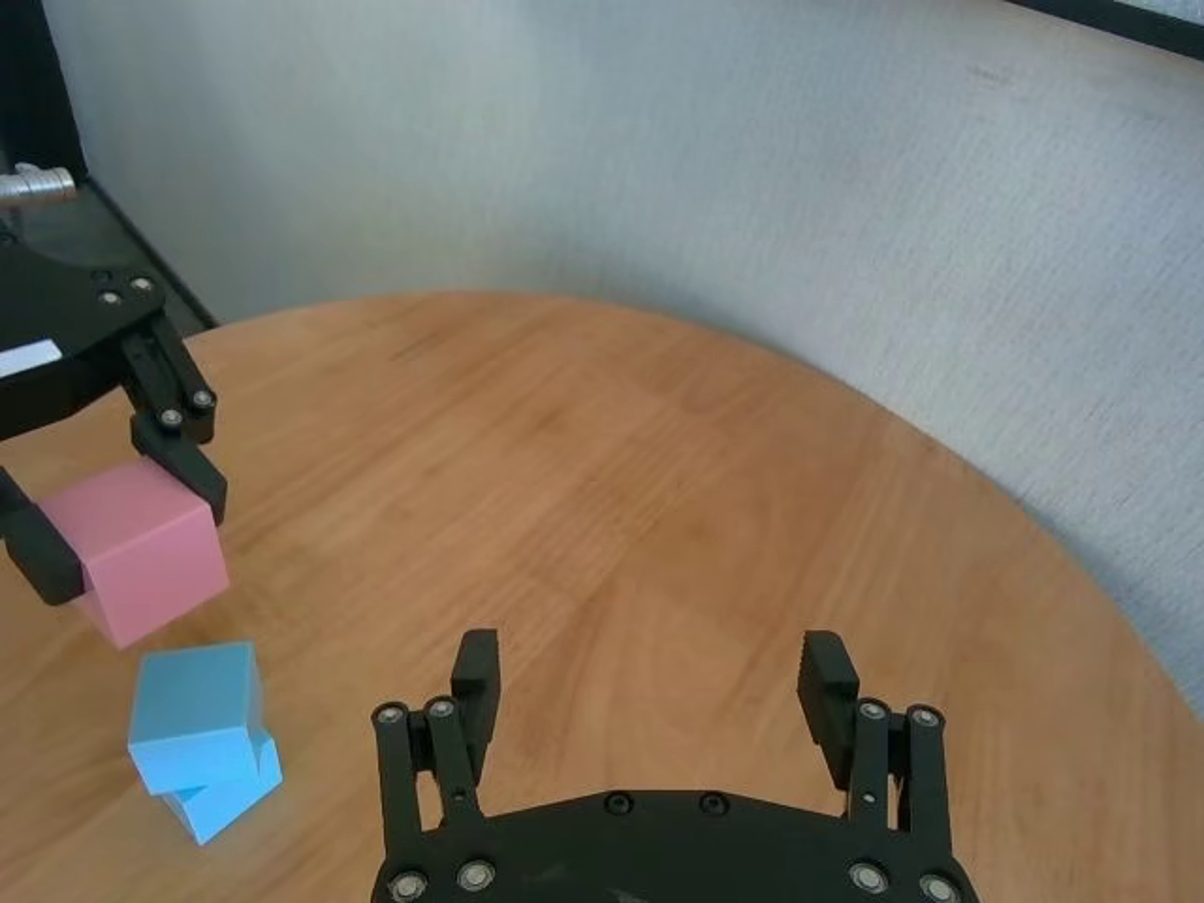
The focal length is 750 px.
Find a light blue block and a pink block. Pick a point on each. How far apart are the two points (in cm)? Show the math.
Light blue block: at (211, 807), depth ≈ 23.3 cm
Pink block: at (140, 531), depth ≈ 17.8 cm
Gap across the image ≈ 9.4 cm
Depth gap = 23.3 - 17.8 = 5.5 cm
Total distance = sqrt(gap across the image^2 + depth gap^2) = sqrt(9.4^2 + 5.5^2) = 10.9 cm
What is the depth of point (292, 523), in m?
0.34
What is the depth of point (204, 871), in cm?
23.4
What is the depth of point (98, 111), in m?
1.71
